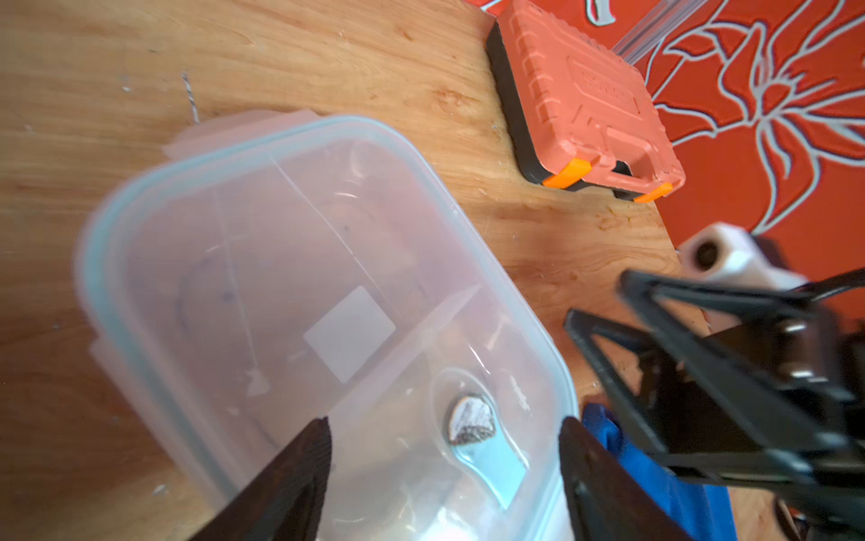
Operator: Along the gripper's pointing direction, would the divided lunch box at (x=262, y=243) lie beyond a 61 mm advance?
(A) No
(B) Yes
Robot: (B)
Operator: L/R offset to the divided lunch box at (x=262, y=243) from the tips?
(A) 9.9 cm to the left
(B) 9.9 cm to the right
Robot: (A)
